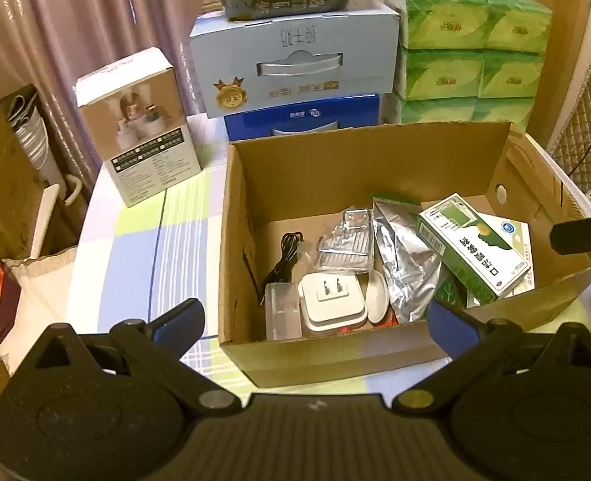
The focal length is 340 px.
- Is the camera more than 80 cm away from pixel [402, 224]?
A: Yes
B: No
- B
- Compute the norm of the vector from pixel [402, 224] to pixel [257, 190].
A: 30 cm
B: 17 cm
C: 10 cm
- B
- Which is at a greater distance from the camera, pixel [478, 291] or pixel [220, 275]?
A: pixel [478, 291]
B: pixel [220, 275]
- A
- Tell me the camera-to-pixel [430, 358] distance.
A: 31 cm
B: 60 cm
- A
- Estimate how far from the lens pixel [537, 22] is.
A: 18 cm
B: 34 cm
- B
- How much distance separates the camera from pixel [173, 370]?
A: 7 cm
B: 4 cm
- A
